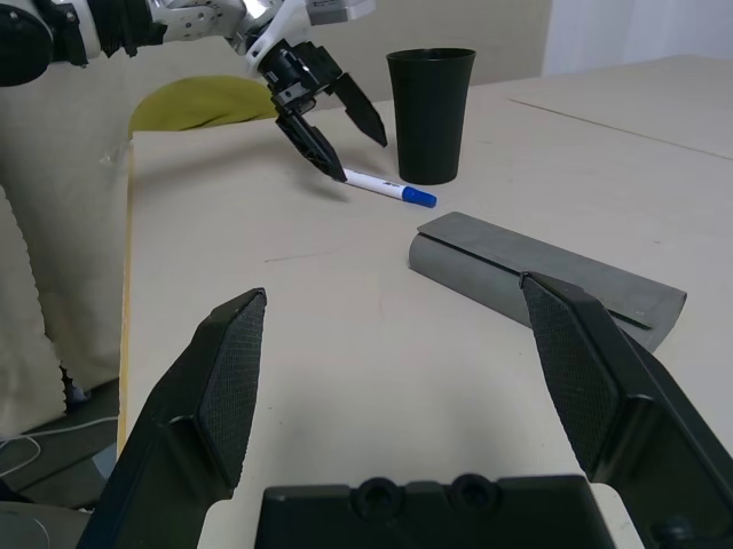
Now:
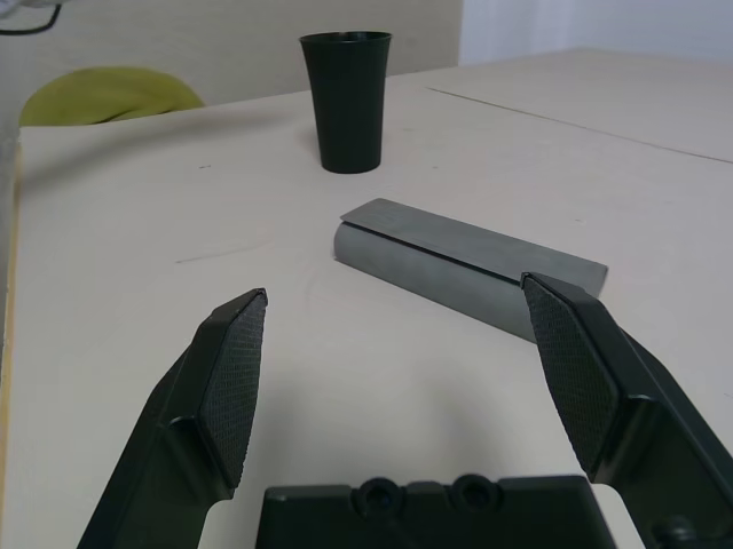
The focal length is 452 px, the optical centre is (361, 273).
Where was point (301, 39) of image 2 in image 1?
[388, 56]
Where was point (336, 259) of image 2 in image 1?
[410, 267]
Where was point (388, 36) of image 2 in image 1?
[472, 53]
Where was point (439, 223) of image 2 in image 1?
[512, 239]
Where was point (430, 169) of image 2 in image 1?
[506, 184]
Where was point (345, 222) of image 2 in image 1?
[421, 233]
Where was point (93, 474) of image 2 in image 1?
hidden
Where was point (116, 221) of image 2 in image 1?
[212, 220]
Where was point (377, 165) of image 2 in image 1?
[453, 177]
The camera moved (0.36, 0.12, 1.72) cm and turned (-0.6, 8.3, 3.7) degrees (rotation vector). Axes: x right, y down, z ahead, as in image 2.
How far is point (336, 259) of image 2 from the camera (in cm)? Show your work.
In image 1: (410, 267)
Lens distortion: small
Without the rotation = (410, 267) rotated by (0.6, -8.3, -3.7) degrees = (344, 261)
Parallax in x = 344 - 336 = 8 px, too small to triangulate
Depth ≈ 29.0 cm
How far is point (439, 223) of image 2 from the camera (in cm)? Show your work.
In image 1: (512, 239)
Lens distortion: small
Without the rotation = (512, 239) rotated by (0.6, -8.3, -3.7) degrees = (440, 228)
Parallax in y = 228 - 223 = 5 px, too small to triangulate
Depth ≈ 25.8 cm
